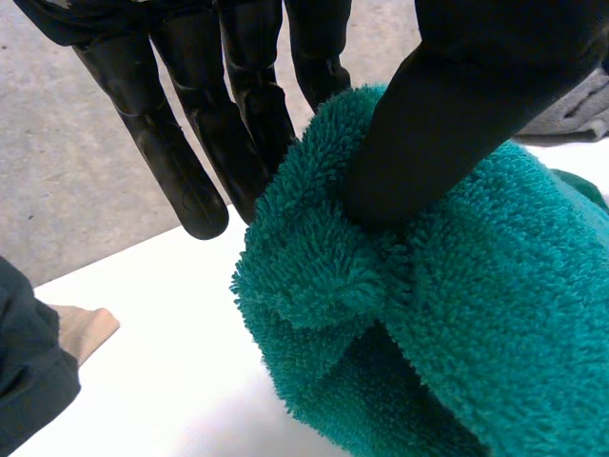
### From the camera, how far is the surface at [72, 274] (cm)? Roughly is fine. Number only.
57

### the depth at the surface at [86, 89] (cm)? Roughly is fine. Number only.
55

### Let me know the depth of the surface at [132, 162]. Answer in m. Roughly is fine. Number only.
0.60

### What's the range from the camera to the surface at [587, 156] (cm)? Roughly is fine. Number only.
45

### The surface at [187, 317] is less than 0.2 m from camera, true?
No

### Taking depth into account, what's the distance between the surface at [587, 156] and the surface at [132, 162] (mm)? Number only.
638

